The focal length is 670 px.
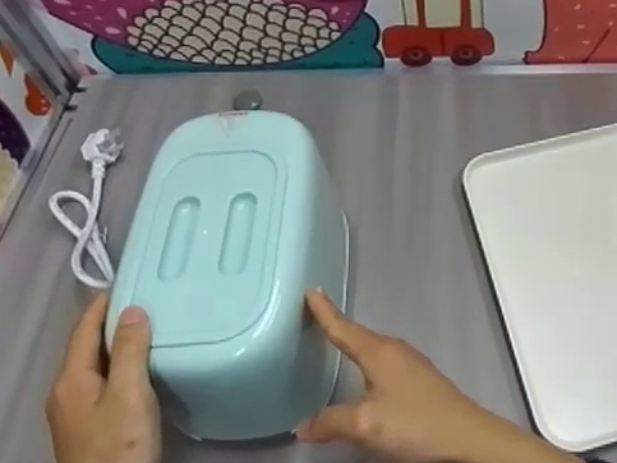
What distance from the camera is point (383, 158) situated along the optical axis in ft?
2.392

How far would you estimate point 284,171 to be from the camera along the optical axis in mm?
540

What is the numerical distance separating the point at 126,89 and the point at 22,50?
121mm

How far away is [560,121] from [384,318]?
0.294m

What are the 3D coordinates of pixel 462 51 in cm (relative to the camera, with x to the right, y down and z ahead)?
(18.2, -21.8, 78.5)

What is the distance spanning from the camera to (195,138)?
569 mm

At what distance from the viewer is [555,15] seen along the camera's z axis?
712 millimetres

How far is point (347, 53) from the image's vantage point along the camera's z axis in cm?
82.7

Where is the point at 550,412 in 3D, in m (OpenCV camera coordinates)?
(0.196, 0.150, 0.543)

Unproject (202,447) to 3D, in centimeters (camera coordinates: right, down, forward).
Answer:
(-7.8, 17.0, 61.5)

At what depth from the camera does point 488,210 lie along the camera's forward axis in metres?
0.651

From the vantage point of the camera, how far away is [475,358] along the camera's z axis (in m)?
0.593

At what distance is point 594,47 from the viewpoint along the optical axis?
0.739 meters

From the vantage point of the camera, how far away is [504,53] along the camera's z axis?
0.777 m
